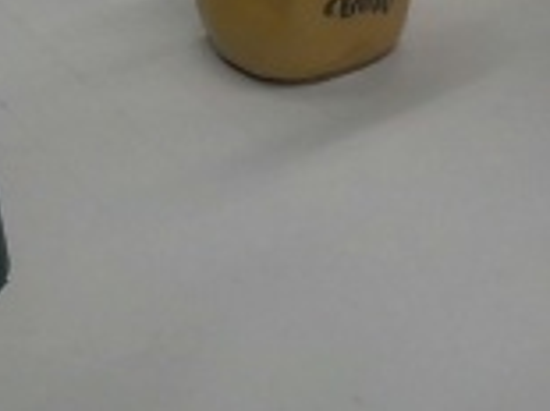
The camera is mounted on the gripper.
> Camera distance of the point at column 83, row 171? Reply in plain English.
About 25cm from the camera.
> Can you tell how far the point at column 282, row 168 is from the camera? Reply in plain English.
25cm.
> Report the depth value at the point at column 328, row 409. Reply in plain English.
Somewhere near 18cm.
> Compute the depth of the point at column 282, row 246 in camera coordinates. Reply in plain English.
It's about 23cm away.
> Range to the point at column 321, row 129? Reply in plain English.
27cm from the camera.
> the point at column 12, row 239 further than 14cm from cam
Yep
